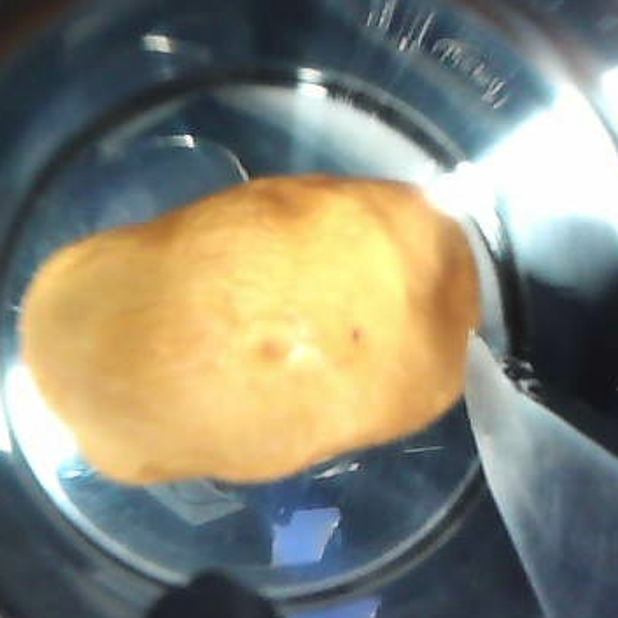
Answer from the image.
longest extent of the potato - 0.09 meters
the potato - width - 0.06 meters
